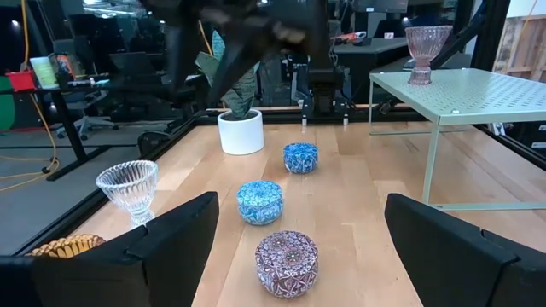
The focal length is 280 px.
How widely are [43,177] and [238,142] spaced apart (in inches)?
108.26

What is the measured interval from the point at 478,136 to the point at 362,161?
0.30 m

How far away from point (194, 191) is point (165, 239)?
41.3 centimetres

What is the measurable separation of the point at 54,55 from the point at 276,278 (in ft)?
8.72

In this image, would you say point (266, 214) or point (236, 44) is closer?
point (236, 44)

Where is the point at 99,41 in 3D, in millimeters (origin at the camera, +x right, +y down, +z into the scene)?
(-1814, -1186, 2815)

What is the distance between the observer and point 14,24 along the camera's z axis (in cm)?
252.4

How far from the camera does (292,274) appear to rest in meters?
0.25

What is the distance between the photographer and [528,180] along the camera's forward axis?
0.44m

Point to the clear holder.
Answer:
(126,187)

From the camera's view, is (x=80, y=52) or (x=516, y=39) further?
(x=516, y=39)

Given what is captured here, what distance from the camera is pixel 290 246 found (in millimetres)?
279

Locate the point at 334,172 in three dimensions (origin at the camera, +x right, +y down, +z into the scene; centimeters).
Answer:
(10.6, 2.9, 49.4)

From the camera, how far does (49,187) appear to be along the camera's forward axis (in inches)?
89.19

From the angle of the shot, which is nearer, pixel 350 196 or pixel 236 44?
pixel 236 44

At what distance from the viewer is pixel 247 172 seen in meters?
0.51

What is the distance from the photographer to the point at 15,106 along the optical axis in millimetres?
3487

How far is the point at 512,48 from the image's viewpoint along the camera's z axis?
11.414ft
